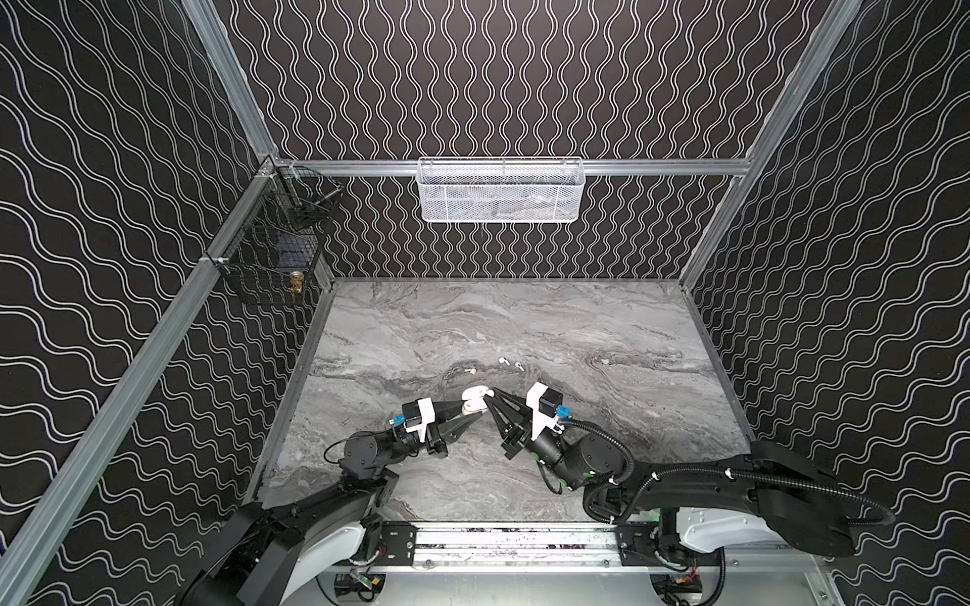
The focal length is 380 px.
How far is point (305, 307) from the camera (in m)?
1.144
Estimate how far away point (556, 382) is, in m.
1.001
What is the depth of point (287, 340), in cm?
103.3
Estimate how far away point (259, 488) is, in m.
0.851
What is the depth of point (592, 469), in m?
0.524
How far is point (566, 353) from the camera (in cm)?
105.7
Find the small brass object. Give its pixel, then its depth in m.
(296, 275), 0.836 m
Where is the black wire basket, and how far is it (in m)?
(277, 242), 0.927 m
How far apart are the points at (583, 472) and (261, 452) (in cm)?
80.4
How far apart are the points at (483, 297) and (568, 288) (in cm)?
27.6
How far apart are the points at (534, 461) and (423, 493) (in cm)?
33.8
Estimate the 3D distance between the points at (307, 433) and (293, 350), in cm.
28.1
